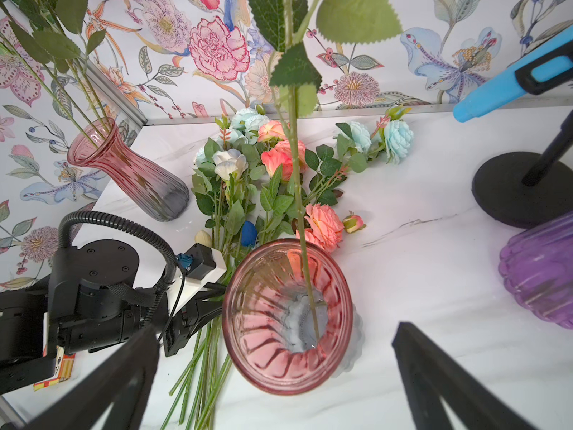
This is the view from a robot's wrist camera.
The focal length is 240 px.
In this photo, is the black stand near column 526, row 186 on the left or the right side of the gripper? Answer: right
Which is it for the pink ribbed vase to reach the black stand near column 526, row 186: farther from the camera, or closer to it? Answer: farther
Consider the pink ribbed vase. Is the black stand near column 526, row 186 to its right or its left in the image? Answer: right
down or up in the image to bring the gripper closer to the pink ribbed vase? Answer: down
Considering only the vertical axis of the image, is the pink ribbed vase down or up from the black stand near column 526, row 186? Answer: down
